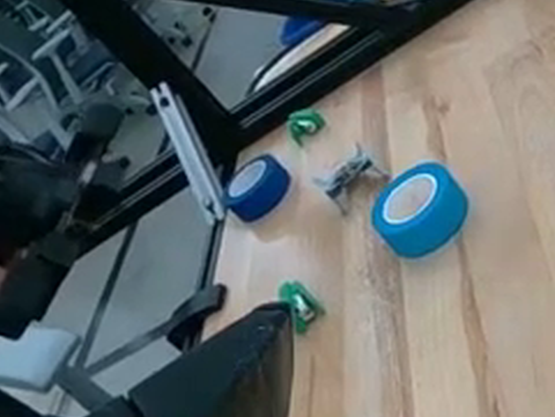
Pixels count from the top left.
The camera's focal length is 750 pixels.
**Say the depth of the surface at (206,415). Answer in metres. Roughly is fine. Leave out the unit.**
0.07

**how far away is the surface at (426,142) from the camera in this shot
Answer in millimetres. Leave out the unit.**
571

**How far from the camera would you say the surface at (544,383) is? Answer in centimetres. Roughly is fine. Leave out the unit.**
35

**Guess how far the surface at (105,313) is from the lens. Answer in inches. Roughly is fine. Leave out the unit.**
121

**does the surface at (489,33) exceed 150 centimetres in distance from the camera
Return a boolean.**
false

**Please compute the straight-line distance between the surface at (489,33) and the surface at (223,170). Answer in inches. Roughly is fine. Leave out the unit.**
12

